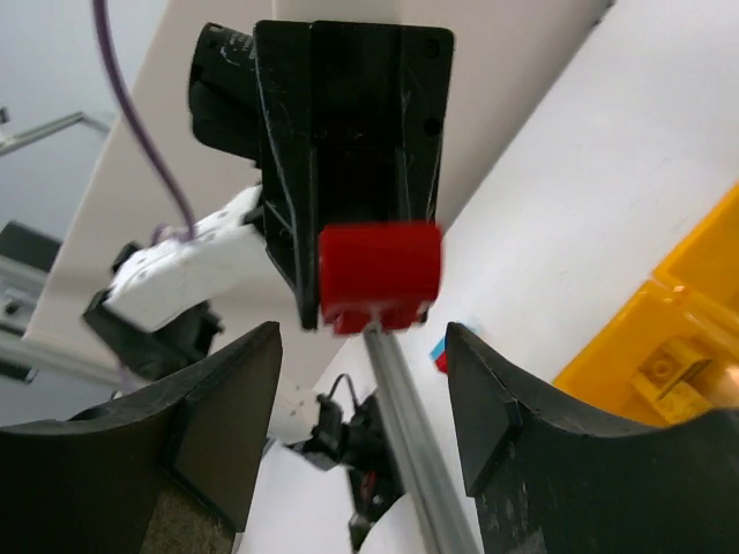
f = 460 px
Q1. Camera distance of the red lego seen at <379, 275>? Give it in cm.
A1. around 11.3 cm

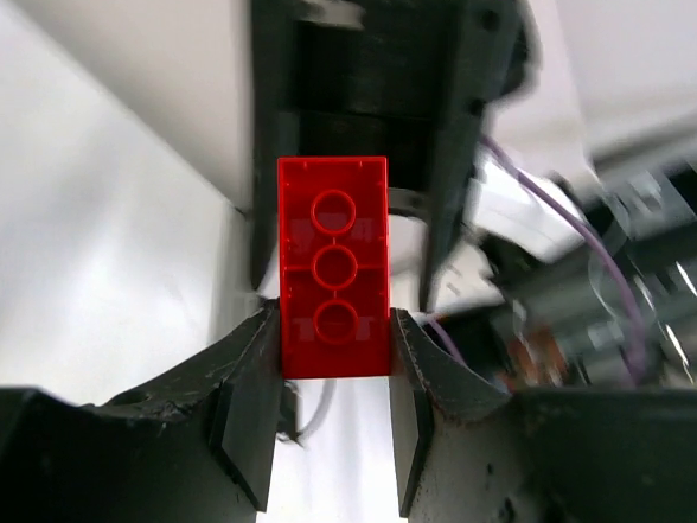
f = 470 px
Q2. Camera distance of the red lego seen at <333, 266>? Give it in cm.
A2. around 13.4 cm

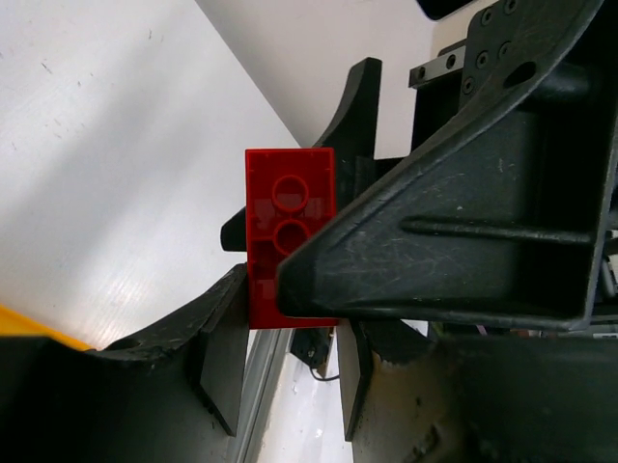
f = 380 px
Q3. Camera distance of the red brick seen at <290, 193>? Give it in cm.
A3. around 13.6 cm

